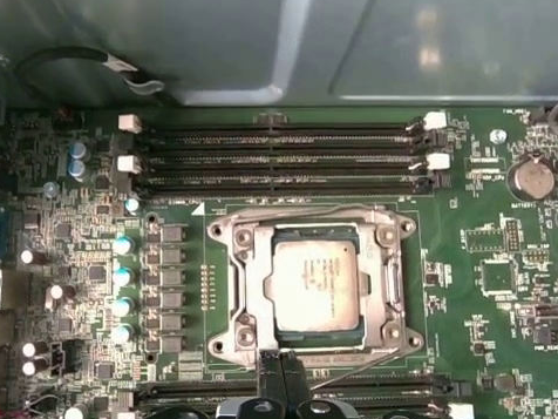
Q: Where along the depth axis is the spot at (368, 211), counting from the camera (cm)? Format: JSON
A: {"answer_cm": 23.7}
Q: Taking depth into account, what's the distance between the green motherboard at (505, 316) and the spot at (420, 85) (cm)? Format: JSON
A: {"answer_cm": 12.3}
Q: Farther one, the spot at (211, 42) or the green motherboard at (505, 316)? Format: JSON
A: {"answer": "green motherboard at (505, 316)"}
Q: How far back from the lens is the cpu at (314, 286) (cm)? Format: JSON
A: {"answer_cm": 22.2}
